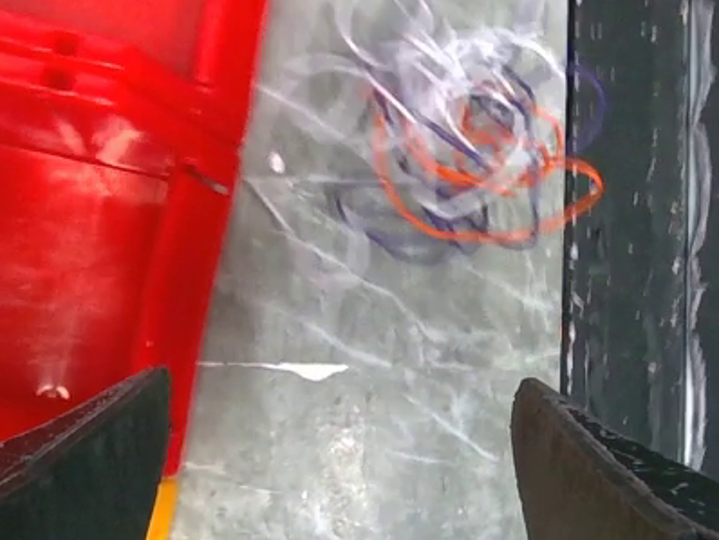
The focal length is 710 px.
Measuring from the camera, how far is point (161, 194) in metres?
0.28

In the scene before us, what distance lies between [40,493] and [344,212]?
0.733 ft

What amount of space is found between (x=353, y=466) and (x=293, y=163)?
0.13 meters

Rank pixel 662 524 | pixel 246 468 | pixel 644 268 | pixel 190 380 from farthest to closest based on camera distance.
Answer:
pixel 644 268, pixel 246 468, pixel 190 380, pixel 662 524

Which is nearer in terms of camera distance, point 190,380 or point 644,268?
point 190,380

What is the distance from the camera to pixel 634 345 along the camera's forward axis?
0.33 m

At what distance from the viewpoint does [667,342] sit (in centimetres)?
33.5

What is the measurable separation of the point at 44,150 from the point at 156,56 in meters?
0.06

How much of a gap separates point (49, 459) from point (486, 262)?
0.806ft

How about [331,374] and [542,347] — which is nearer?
[331,374]

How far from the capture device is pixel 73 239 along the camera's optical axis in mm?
275

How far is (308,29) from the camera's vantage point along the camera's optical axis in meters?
0.31

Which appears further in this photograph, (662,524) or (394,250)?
(394,250)

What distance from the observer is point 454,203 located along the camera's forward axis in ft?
1.04

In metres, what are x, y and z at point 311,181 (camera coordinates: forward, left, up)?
(0.302, 0.020, 0.037)

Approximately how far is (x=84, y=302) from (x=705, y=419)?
0.28 metres

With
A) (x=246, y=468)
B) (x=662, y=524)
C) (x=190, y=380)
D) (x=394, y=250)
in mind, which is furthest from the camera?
(x=394, y=250)

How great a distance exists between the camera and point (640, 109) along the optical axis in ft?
1.12

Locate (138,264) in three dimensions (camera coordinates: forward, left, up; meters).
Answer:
(0.280, 0.087, 0.002)

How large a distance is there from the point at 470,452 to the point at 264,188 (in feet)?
0.47

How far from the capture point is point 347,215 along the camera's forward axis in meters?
0.30

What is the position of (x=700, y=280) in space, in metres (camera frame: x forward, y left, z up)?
(0.339, -0.165, -0.005)

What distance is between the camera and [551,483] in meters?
0.12
